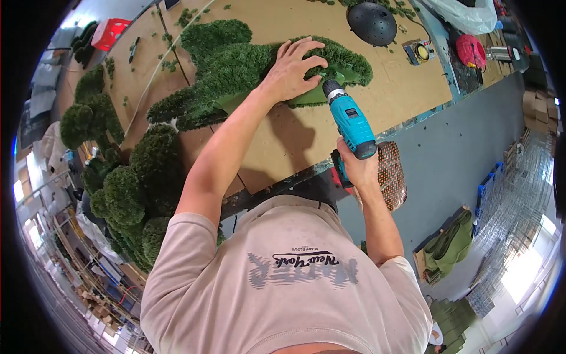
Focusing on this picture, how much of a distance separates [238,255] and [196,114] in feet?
1.51

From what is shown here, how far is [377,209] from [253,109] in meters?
0.31

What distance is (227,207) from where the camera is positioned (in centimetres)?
73.2

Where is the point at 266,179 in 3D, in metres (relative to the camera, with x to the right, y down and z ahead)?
(-0.095, 0.007, 0.691)

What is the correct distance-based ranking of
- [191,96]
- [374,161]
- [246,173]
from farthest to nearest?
[246,173], [191,96], [374,161]

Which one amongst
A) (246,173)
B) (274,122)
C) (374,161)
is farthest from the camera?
(246,173)

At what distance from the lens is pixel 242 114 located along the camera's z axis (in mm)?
318

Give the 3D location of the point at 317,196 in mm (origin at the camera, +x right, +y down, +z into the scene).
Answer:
(94, 69, 656)

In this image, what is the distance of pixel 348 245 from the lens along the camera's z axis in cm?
32.4

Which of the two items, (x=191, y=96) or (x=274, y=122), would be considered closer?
(x=191, y=96)

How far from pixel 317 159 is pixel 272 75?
15.55 inches

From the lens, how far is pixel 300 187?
2.259 ft

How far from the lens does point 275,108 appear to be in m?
0.60

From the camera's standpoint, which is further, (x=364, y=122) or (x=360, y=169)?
(x=360, y=169)

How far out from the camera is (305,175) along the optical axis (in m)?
0.70

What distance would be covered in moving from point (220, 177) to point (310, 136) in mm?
413

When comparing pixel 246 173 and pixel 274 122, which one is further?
pixel 246 173

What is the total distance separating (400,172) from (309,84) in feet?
2.79

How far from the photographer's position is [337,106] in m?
0.29

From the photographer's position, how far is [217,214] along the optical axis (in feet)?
0.94

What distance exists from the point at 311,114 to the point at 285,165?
20.9cm

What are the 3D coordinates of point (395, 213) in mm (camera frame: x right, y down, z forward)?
(1218, 421, 1850)

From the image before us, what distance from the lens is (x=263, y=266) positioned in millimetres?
240
